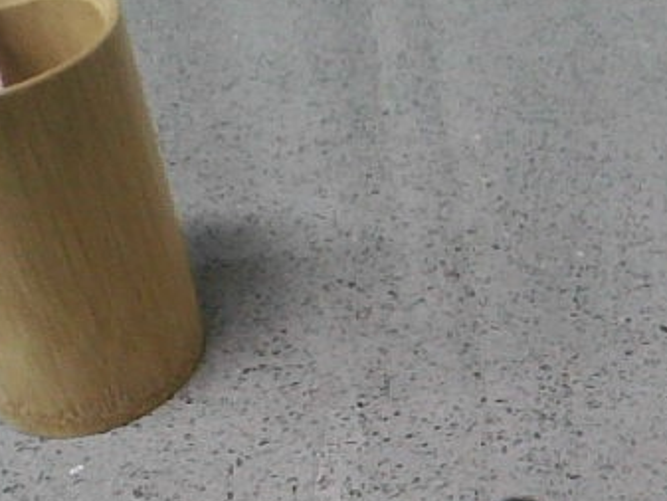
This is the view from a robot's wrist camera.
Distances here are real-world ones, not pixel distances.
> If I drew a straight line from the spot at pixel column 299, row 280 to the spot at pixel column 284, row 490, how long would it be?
4.0 in
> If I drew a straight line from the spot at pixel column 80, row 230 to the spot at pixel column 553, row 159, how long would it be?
9.0 in
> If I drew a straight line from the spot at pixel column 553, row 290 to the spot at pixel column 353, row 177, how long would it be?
4.4 in
